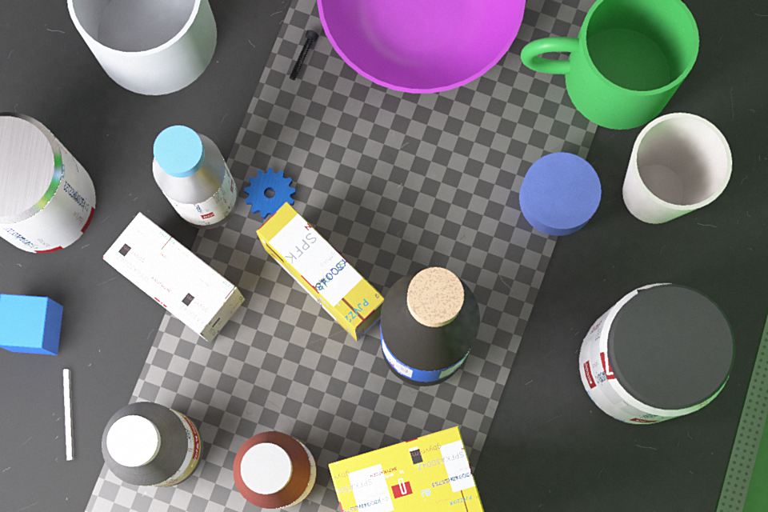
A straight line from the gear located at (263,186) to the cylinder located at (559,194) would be 8.2 inches long.
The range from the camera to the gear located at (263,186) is 37.8 inches.
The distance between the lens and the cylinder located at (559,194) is 37.0 inches.
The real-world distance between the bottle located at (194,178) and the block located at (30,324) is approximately 6.4 inches.
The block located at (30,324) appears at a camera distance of 35.7 inches.
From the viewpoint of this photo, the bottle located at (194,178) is 33.4 inches away.
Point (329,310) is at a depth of 36.3 inches.
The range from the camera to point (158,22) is 38.9 inches.
